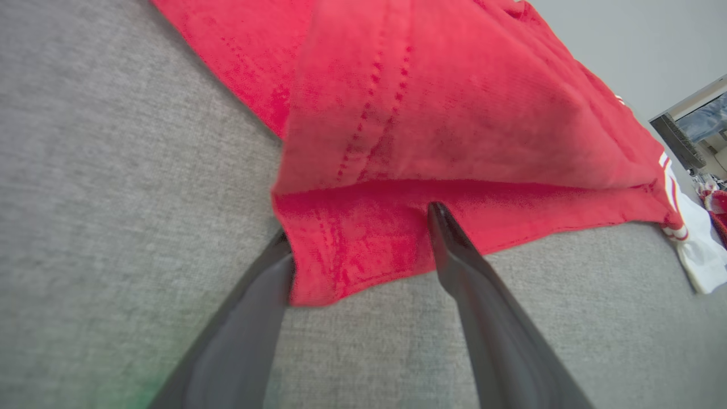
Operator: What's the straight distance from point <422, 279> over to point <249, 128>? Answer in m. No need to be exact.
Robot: 0.08 m
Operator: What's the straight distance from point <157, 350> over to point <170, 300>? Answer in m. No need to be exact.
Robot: 0.01 m
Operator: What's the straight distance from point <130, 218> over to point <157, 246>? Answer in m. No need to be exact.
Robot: 0.01 m
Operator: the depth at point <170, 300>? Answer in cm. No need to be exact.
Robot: 7 cm
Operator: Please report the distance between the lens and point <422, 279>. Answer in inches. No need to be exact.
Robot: 4 in
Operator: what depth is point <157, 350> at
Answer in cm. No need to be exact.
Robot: 6 cm
